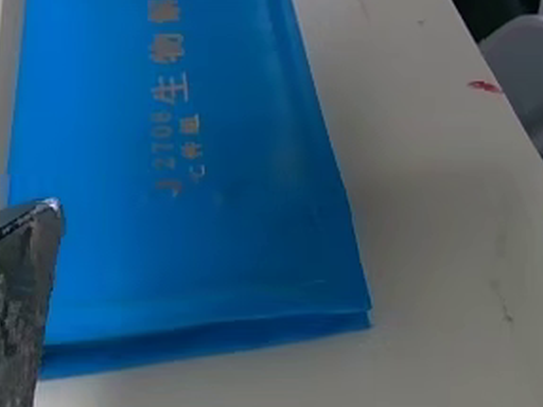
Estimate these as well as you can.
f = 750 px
Prompt: How far does the camera sit from pixel (x=411, y=394)?
A. 3 inches B. 7 inches
Response: B

Prompt: Camera-to-pixel (x=61, y=78) range?
A. 5 inches B. 8 inches
Response: B

Prompt: Report the depth value at pixel (x=339, y=296).
A. 7 inches B. 10 inches
Response: A

Prompt: Tell me how far into the scene pixel (x=284, y=275) sits, measured from the camera.
A. 11 inches B. 7 inches C. 18 inches
Response: B

Prompt: What's the depth to pixel (x=180, y=392)?
A. 2 inches B. 4 inches C. 7 inches
Response: C

Prompt: Please tell me the depth of pixel (x=220, y=358) as seen from the camera.
A. 7 inches B. 13 inches
Response: A

Prompt: does the camera sit more than 4.8 inches from pixel (x=226, y=42)
A. Yes B. No
Response: A

